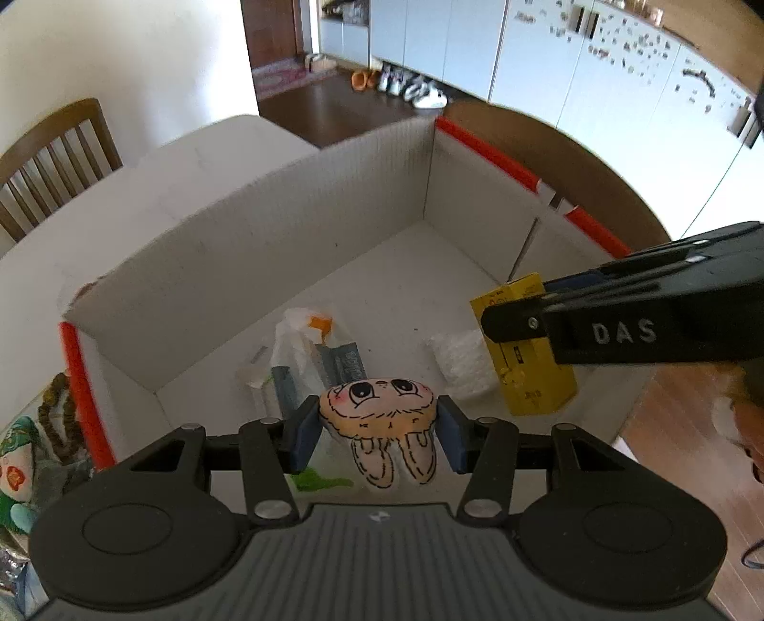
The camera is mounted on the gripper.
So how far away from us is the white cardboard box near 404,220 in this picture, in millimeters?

295 millimeters

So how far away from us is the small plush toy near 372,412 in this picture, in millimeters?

128 millimeters

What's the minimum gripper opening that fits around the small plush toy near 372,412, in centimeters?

3.8 centimeters

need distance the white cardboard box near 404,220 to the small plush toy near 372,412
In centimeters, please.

20.6 centimeters

